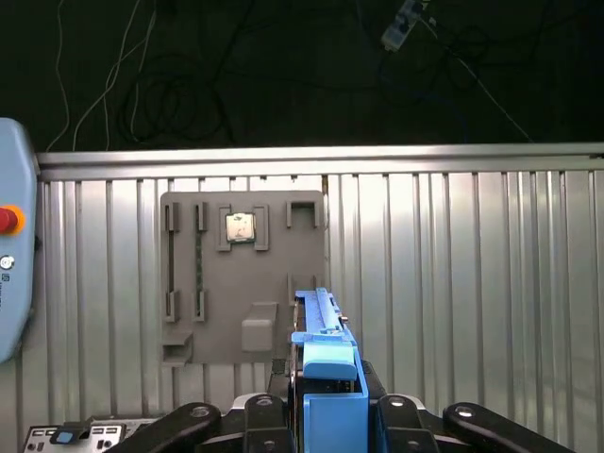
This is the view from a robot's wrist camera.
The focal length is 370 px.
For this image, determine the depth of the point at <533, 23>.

I'd estimate 135.1 centimeters.

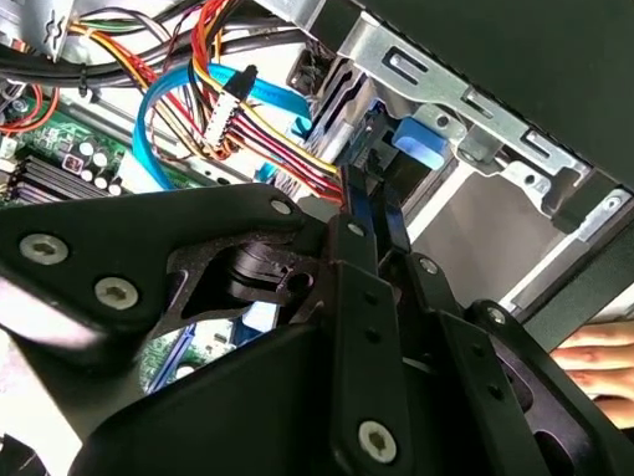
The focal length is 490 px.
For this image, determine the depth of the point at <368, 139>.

I'd estimate 15.8 centimeters.

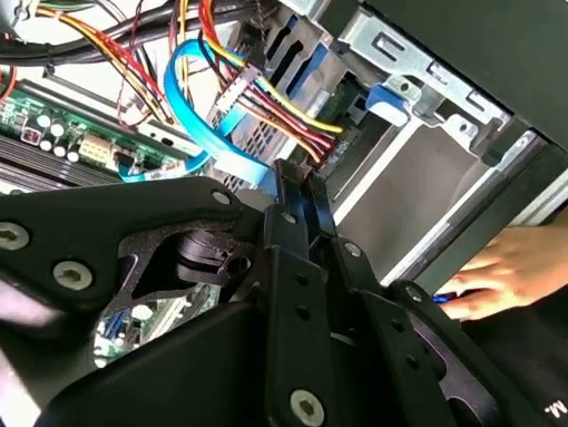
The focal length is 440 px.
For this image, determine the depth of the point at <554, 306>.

I'd estimate 54.0 centimeters.

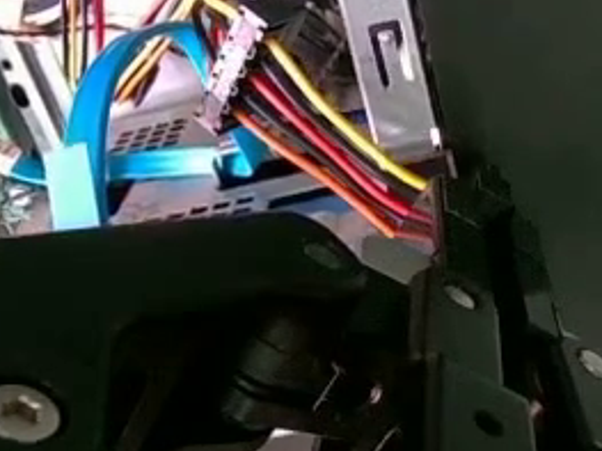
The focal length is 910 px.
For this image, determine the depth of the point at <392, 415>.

I'd estimate 9.9 centimeters.

